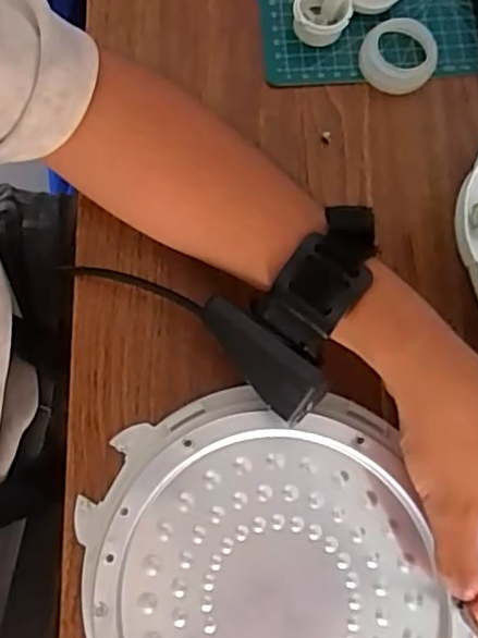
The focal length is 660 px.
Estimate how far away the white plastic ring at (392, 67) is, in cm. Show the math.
Opposite edges: (358, 56), (438, 56)
Real size ≈ 5.0 cm
Apparent size = 438 - 358 = 80 px
Distance = focal length * real size / apparent size = 660 * 5.0 / 80 = 41.2 cm
